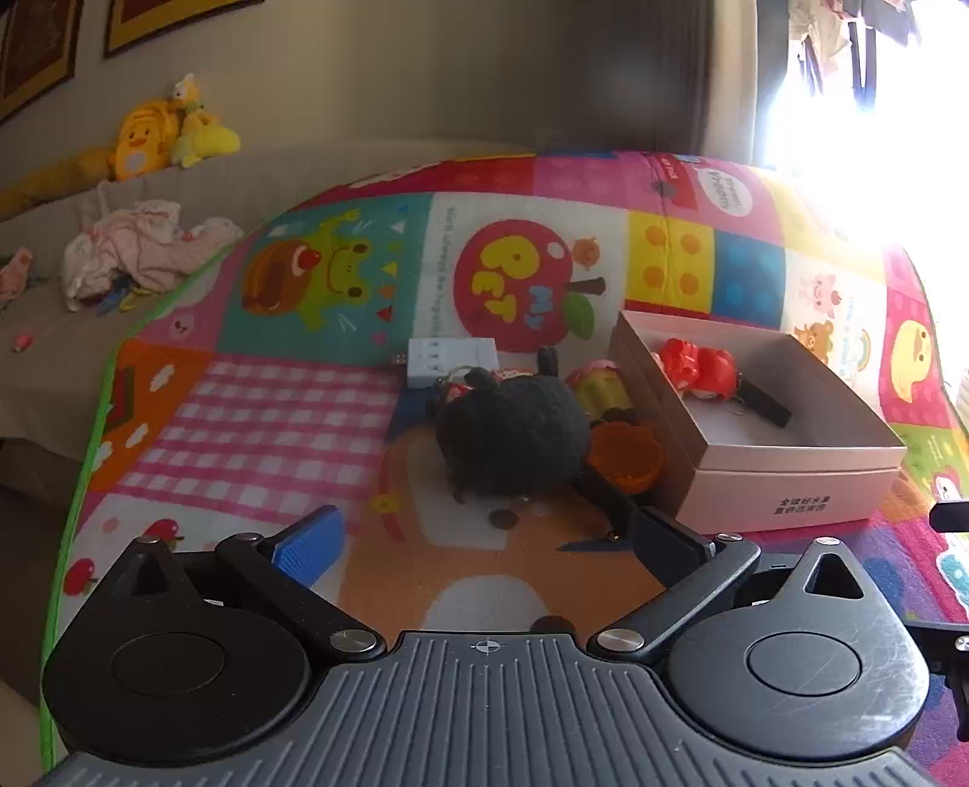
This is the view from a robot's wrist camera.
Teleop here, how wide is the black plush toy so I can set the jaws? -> 8.5 cm.
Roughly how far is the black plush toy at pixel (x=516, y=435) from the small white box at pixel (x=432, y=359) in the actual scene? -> 16.0 cm.
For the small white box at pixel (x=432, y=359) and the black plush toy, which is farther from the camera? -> The small white box.
